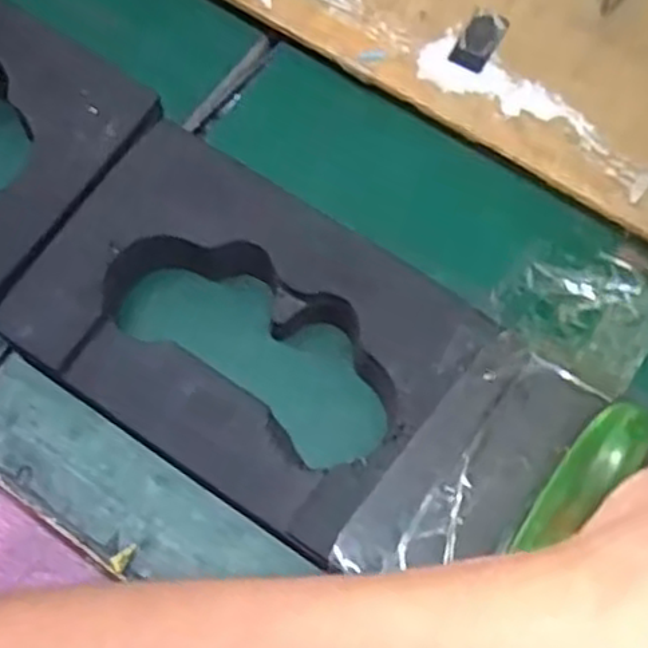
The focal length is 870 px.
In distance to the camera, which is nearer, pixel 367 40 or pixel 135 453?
pixel 135 453

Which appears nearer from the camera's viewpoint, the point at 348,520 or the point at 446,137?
the point at 348,520

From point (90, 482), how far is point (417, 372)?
149 millimetres

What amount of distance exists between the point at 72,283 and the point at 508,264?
20.2cm

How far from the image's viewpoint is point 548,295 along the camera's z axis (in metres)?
0.421

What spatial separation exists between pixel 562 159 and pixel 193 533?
0.246m

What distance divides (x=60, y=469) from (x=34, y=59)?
19.1cm

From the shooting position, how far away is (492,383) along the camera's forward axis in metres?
0.366

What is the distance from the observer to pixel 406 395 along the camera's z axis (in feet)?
1.190

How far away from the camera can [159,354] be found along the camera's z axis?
14.55 inches

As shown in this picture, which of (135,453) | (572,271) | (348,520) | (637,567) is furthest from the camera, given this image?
(572,271)

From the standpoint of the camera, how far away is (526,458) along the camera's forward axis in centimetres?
35.0

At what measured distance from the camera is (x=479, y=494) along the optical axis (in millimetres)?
348

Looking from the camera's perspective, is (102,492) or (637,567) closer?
(637,567)

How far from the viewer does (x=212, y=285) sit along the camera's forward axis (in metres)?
0.413

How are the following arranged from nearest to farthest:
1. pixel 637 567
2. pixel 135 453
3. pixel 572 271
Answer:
pixel 637 567
pixel 135 453
pixel 572 271

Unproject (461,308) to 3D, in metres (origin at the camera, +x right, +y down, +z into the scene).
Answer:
(0.058, -0.006, 0.378)

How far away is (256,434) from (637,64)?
270 millimetres

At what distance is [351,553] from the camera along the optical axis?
1.104 ft

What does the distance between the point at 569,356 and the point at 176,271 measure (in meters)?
0.185

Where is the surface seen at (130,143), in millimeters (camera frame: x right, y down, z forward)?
(-90, -82, 404)

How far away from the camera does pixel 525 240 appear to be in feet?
1.406

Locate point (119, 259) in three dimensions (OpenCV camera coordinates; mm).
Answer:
(-89, -28, 377)
